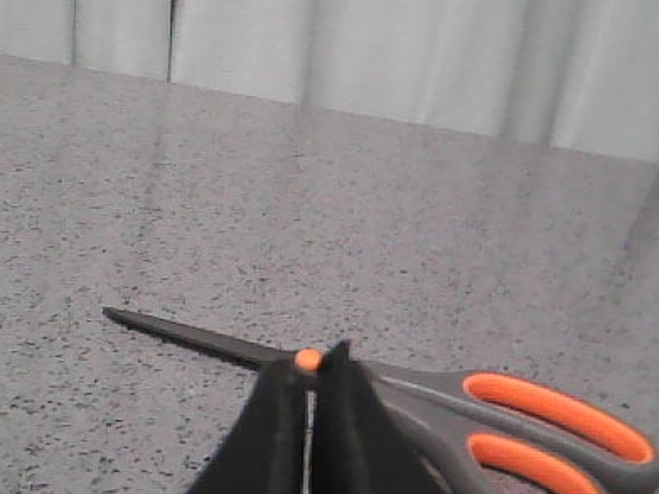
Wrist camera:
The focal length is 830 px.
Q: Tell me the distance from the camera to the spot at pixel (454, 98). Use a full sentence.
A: The depth of the spot at pixel (454, 98) is 63.7 cm.
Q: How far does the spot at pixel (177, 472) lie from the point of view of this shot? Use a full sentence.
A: Seen from the camera, the spot at pixel (177, 472) lies at a depth of 25.0 cm.
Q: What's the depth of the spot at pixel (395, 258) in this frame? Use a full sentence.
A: The picture puts the spot at pixel (395, 258) at a depth of 41.4 cm.
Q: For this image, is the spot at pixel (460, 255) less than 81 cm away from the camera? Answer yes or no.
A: yes
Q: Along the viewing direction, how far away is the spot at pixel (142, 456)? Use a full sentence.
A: The distance between the lens and the spot at pixel (142, 456) is 25.4 cm.
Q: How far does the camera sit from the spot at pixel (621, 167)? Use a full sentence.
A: The spot at pixel (621, 167) is at a depth of 63.4 cm.
